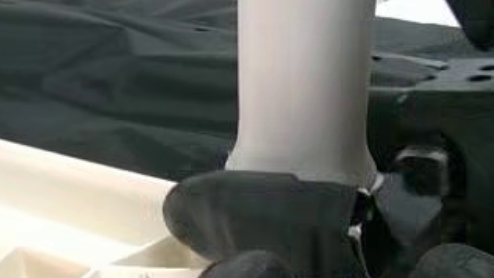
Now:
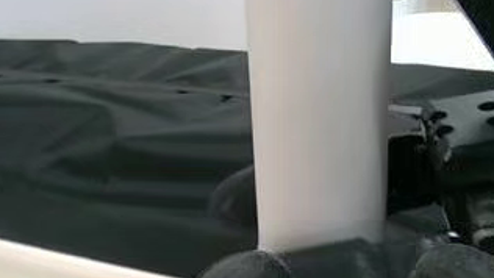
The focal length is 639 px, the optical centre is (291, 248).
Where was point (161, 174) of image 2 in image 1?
[173, 97]
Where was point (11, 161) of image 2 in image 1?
[24, 73]
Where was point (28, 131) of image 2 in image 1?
[43, 49]
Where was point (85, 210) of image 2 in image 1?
[94, 121]
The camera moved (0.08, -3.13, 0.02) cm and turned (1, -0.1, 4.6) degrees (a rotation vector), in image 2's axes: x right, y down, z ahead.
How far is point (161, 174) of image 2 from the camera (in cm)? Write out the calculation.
In image 1: (173, 97)
Lens distortion: small
Without the rotation = (173, 97) rotated by (-1, 0.1, -4.6) degrees = (163, 119)
Parallax in y = 119 − 174 = -55 px
Pixels from centre = 119 − 248 = -129 px
Depth = (focal length × move down − pixels from centre × move ahead) ÷ parallax = (639 × (-3.13) − (-129) × 0.02) ÷ (-55) = (-2000.07 − (-2.58)) ÷ (-55) = -1997.49 ÷ (-55) = 36.3 cm
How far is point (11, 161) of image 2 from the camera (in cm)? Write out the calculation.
In image 1: (24, 73)
Lens distortion: small
Without the rotation = (24, 73) rotated by (-1, 0.1, -4.6) degrees = (14, 107)
Parallax in y = 107 − 161 = -54 px
Pixels from centre = 107 − 248 = -141 px
Depth = (focal length × move down − pixels from centre × move ahead) ÷ parallax = (639 × (-3.13) − (-141) × 0.02) ÷ (-54) = (-2000.07 − (-2.82)) ÷ (-54) = -1997.25 ÷ (-54) = 37.0 cm
